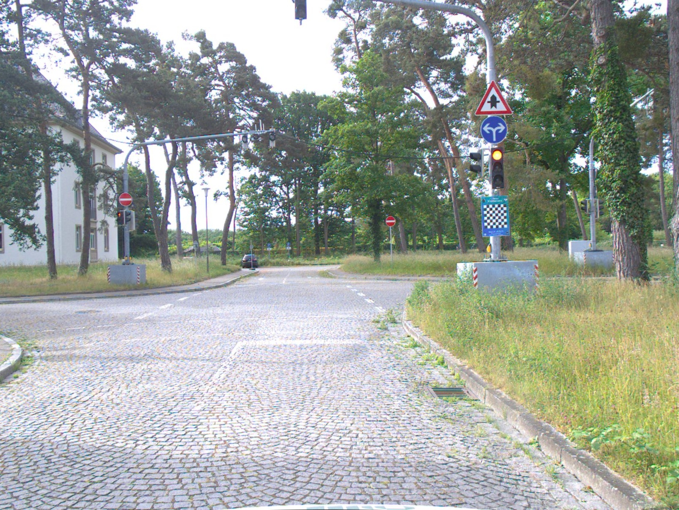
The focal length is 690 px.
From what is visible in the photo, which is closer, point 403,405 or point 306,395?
point 403,405

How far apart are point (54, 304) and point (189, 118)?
52.5 feet

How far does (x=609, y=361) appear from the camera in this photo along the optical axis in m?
7.00

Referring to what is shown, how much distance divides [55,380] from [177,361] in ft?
5.38

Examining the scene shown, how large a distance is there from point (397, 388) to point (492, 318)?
3722 mm

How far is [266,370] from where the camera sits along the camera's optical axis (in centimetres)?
889

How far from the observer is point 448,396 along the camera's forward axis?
781 cm

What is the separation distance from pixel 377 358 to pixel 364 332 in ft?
10.4

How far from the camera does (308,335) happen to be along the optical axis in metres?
12.5

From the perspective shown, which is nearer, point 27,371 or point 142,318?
point 27,371

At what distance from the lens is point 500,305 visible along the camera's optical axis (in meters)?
11.7

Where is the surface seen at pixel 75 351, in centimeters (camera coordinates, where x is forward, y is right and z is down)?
(1212, -471, 164)

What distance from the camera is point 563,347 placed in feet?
25.6

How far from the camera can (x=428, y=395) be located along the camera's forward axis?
753 centimetres

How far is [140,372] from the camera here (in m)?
9.03

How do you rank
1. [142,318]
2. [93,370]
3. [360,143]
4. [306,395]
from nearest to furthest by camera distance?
[306,395]
[93,370]
[142,318]
[360,143]

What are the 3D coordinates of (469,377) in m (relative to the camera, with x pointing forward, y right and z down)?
(8.35, 1.58, 1.42)

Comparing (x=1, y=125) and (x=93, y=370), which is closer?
(x=93, y=370)

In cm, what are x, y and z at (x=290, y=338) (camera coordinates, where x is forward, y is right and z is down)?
(1234, -88, 143)

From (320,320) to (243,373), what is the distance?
21.7ft

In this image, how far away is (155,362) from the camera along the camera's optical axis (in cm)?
998

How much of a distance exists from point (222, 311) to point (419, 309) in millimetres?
6643

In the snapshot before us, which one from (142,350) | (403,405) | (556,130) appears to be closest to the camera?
(403,405)
